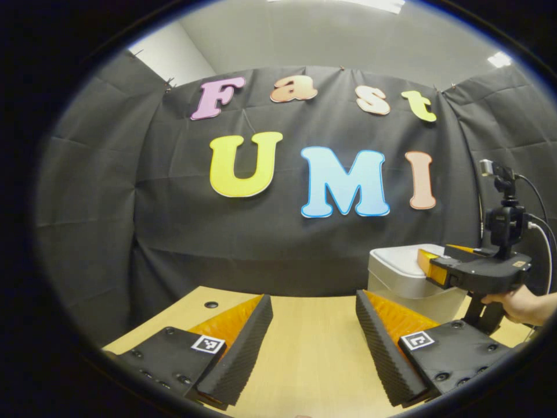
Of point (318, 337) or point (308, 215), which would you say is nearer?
point (318, 337)

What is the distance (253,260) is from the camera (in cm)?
74.2

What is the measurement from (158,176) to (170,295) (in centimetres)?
72.8

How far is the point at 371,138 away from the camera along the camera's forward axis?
2.280 ft

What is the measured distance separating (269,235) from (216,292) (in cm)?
41.6

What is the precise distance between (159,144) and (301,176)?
841mm

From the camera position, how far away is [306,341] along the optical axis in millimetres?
405

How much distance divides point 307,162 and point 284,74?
0.658 meters

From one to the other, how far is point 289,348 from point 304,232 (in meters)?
0.482

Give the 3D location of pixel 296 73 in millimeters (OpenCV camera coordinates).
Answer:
(55, -856, 767)

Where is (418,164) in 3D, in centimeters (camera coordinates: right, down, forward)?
(62.2, -24.2, 64.0)

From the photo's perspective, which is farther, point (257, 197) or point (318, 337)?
point (257, 197)

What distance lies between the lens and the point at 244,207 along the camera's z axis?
753mm

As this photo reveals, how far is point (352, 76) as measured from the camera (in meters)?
0.719

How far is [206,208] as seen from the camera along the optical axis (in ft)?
2.562

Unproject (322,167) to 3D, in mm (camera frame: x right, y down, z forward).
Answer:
(171, -190, 708)

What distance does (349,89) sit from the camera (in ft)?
2.356

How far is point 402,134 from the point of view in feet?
2.191

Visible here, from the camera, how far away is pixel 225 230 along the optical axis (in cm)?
76.3

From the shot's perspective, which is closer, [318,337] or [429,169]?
[318,337]

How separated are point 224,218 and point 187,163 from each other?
0.375 m
